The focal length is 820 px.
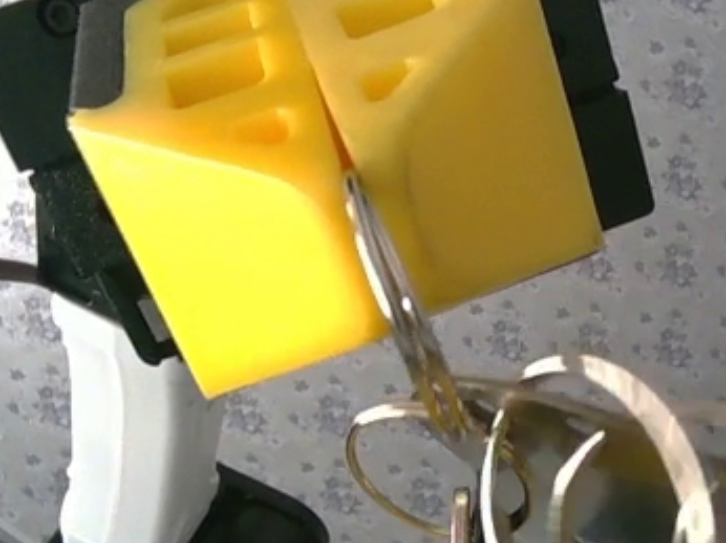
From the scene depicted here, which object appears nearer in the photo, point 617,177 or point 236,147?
point 236,147

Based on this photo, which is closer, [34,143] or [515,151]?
[515,151]

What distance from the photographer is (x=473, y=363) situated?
805 mm

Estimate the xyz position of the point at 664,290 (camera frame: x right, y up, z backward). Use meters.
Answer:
(0.302, -0.019, -0.793)

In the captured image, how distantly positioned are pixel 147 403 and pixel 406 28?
27.2 cm

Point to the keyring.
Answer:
[391, 286]

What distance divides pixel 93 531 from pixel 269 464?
43.5cm

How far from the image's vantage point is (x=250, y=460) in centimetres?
82.1

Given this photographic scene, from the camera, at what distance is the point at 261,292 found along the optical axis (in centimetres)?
7.9

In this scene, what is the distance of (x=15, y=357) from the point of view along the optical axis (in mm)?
796

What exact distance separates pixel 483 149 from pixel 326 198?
0.017 m

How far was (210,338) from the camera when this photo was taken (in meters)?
0.088

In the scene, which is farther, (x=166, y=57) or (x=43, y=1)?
(x=43, y=1)

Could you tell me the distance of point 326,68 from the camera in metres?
0.079

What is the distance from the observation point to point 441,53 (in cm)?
7.5

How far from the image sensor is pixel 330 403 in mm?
808

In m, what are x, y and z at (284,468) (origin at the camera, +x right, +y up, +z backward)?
(-0.077, -0.197, -0.824)

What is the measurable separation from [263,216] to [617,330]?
2.551ft
